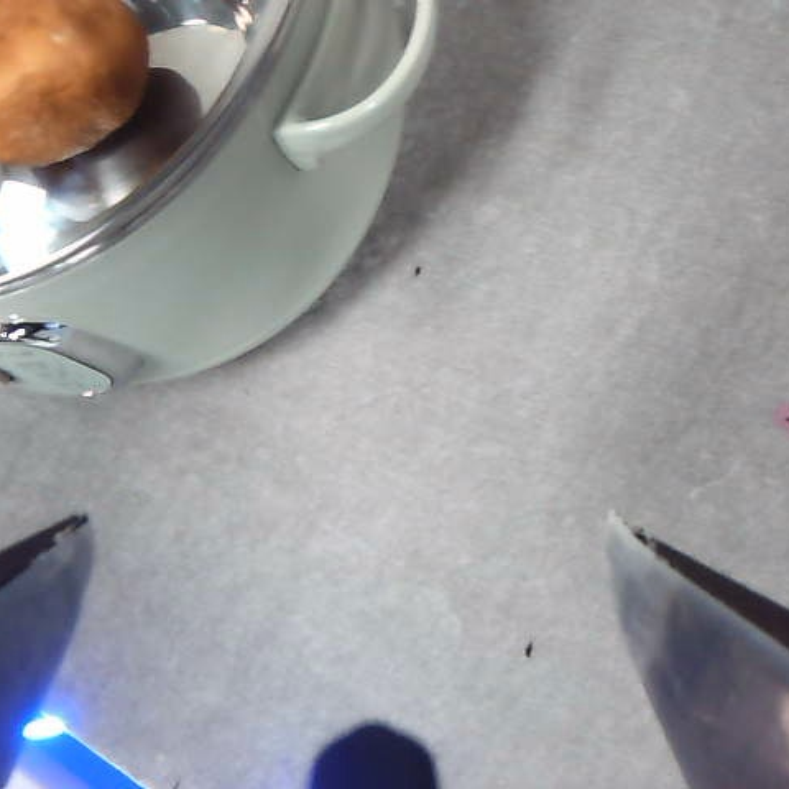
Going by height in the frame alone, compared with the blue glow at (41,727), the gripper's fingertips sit higher.
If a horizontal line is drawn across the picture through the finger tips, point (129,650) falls below it.
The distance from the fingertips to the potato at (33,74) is 23.8 centimeters.
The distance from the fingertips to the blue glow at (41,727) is 8.5 centimeters.
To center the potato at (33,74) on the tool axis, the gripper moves 12.3 centimeters to the left and 8.2 centimeters up.
